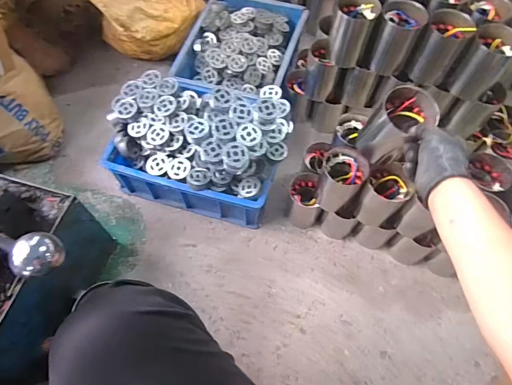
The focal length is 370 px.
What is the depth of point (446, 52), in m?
0.797
